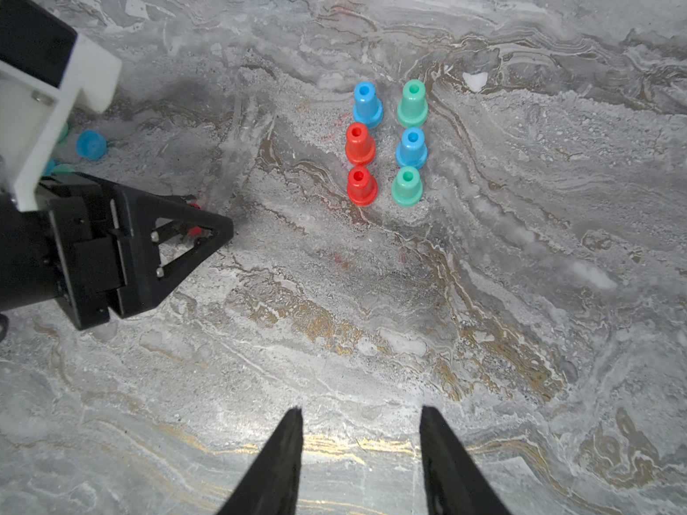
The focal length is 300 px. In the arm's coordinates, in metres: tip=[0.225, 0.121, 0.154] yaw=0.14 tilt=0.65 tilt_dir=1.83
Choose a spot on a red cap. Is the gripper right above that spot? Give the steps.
Red cap: at (361, 180)
Where the gripper would land: (382, 359)
Offset right in the image ≈ -0.015 m
Offset up in the image ≈ 0.130 m
Image right, in the arm's axes = (cos(yaw), sin(yaw)) = (cos(0.14), sin(0.14)) = (0.990, 0.140)
Image up, in the arm's axes = (-sin(yaw), cos(yaw)) = (-0.140, 0.990)
Move = offset right * image right + offset up * image up = -0.015 * (0.990, 0.140) + 0.130 * (-0.140, 0.990) = (-0.033, 0.127) m
Target = tip + move = (0.225, 0.121) + (-0.033, 0.127) = (0.192, 0.248) m
Length of the move = sqrt((-0.033)^2 + 0.127^2) = 0.131 m
Lined up (within 0.02 m)? 0.131 >= 0.02, so no
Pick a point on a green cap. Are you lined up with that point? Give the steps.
Green cap: at (408, 189)
Where the gripper would land: (382, 359)
Offset right in the image ≈ 0.021 m
Offset up in the image ≈ 0.120 m
Image right, in the arm's axes = (cos(yaw), sin(yaw)) = (cos(0.14), sin(0.14)) = (0.990, 0.140)
Image up, in the arm's axes = (-sin(yaw), cos(yaw)) = (-0.140, 0.990)
Move = offset right * image right + offset up * image up = 0.021 * (0.990, 0.140) + 0.120 * (-0.140, 0.990) = (0.004, 0.122) m
Target = tip + move = (0.225, 0.121) + (0.004, 0.122) = (0.229, 0.243) m
Length of the move = sqrt(0.004^2 + 0.122^2) = 0.122 m
Lined up (within 0.02 m)? 0.122 >= 0.02, so no
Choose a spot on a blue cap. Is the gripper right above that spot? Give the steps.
Blue cap: at (366, 103)
Where the gripper would land: (382, 359)
Offset right in the image ≈ -0.009 m
Offset up in the image ≈ 0.187 m
Image right, in the arm's axes = (cos(yaw), sin(yaw)) = (cos(0.14), sin(0.14)) = (0.990, 0.140)
Image up, in the arm's axes = (-sin(yaw), cos(yaw)) = (-0.140, 0.990)
Move = offset right * image right + offset up * image up = -0.009 * (0.990, 0.140) + 0.187 * (-0.140, 0.990) = (-0.035, 0.184) m
Target = tip + move = (0.225, 0.121) + (-0.035, 0.184) = (0.190, 0.305) m
Length of the move = sqrt((-0.035)^2 + 0.184^2) = 0.187 m
Lined up (within 0.02 m)? 0.187 >= 0.02, so no
